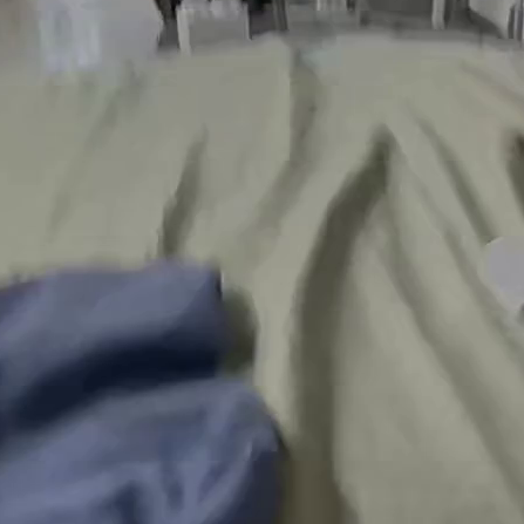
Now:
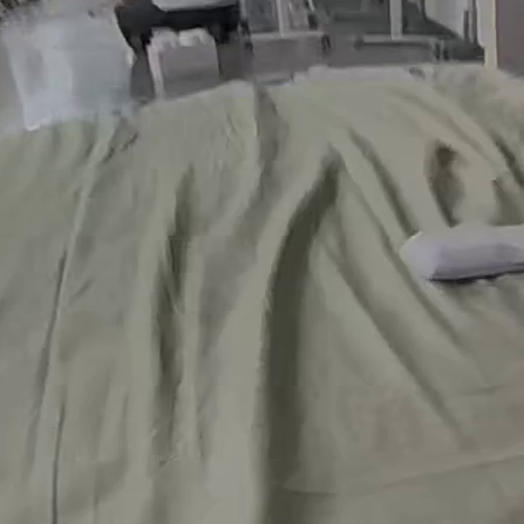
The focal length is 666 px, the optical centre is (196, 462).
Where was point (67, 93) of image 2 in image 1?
[92, 54]
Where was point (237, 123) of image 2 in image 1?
[266, 81]
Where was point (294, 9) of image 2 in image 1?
out of view
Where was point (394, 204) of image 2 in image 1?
[464, 199]
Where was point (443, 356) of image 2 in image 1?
out of view
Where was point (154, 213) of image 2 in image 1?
[150, 183]
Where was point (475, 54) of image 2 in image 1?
[519, 51]
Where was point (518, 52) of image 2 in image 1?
out of view
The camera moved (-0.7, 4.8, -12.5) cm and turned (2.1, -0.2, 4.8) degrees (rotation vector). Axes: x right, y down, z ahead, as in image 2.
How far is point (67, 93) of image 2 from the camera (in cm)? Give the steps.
In image 1: (92, 54)
Lens distortion: too large to triangulate
Depth ≈ 317.3 cm
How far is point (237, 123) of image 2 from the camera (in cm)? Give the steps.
In image 1: (266, 81)
Lens distortion: too large to triangulate
Depth ≈ 70.7 cm
